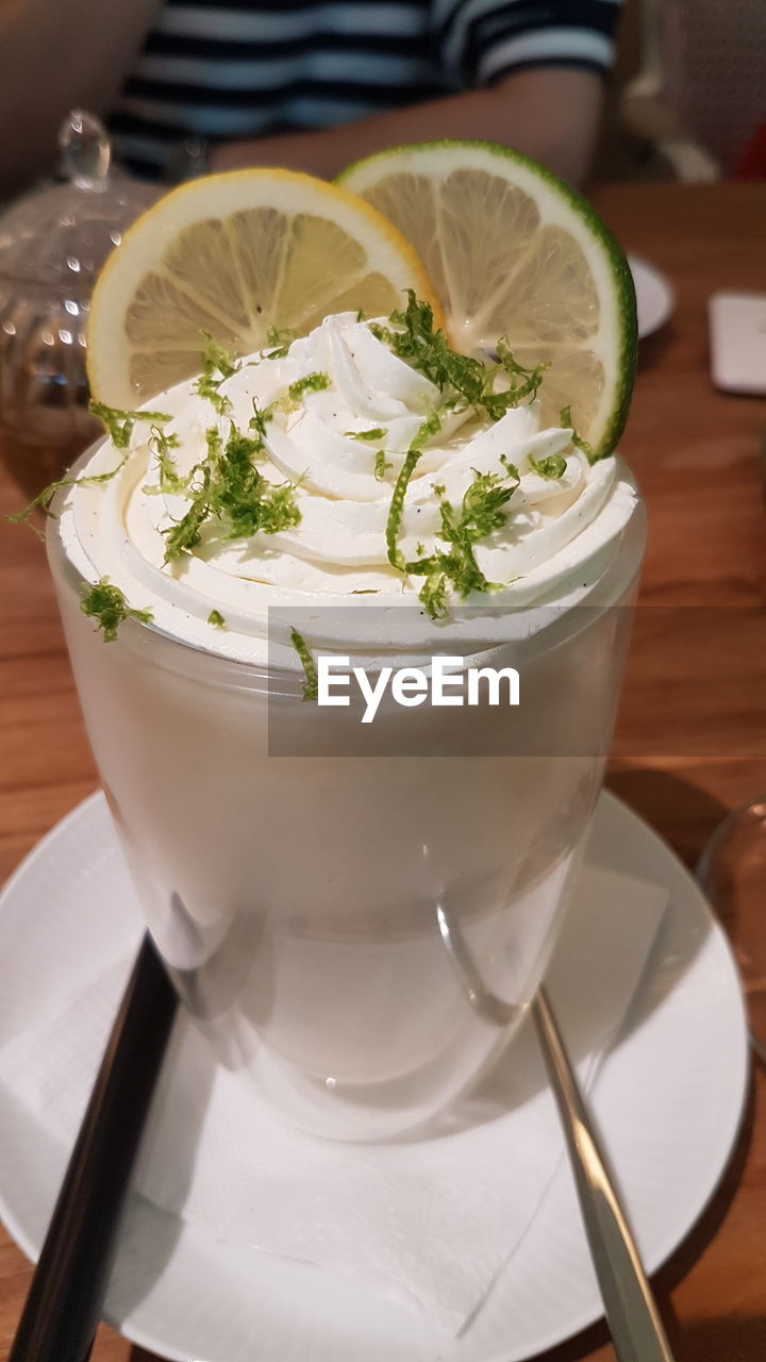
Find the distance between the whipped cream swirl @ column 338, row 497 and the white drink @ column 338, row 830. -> ~4.7 centimeters.
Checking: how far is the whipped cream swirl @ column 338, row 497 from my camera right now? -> ~20.4 centimeters.
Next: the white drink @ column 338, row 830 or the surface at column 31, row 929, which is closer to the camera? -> The white drink @ column 338, row 830.
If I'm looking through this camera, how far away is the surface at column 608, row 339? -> ~21.5 centimeters.
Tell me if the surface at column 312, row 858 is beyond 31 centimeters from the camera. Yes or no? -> No.
